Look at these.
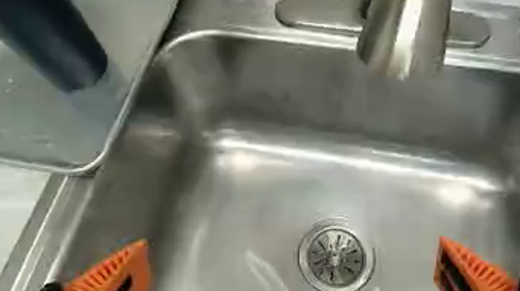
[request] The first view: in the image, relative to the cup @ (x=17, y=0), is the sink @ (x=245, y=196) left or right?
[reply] right
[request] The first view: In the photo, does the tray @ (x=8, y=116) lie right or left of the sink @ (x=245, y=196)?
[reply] left
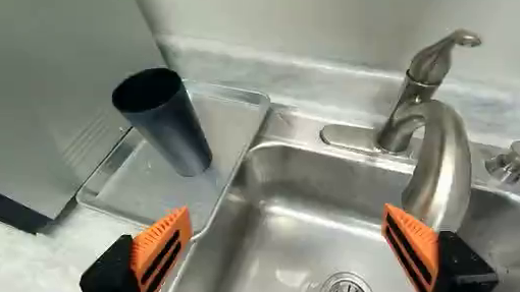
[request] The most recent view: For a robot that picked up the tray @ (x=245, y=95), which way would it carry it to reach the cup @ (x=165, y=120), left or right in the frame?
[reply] left
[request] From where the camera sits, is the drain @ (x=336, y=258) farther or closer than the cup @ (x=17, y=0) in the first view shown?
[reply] farther
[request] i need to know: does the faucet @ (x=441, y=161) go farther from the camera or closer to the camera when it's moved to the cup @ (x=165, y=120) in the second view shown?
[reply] farther
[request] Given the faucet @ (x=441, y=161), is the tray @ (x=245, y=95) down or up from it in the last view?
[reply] up
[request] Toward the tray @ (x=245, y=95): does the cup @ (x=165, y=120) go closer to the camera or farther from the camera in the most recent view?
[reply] farther
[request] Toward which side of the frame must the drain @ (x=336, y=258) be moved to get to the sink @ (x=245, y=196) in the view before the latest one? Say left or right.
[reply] left
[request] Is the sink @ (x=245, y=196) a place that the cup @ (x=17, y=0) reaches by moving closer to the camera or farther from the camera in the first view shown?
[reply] farther
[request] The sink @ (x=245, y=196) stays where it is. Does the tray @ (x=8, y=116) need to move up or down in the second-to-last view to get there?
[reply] down
